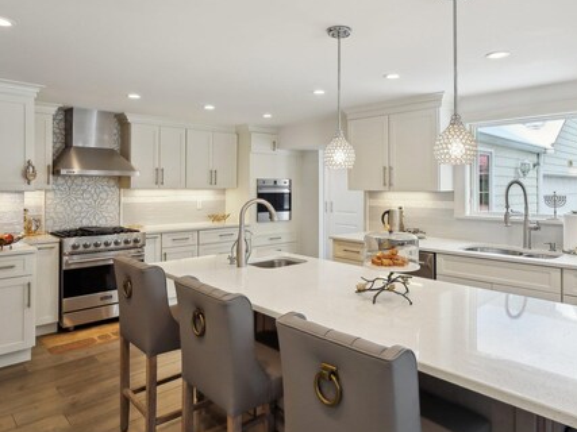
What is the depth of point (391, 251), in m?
2.150
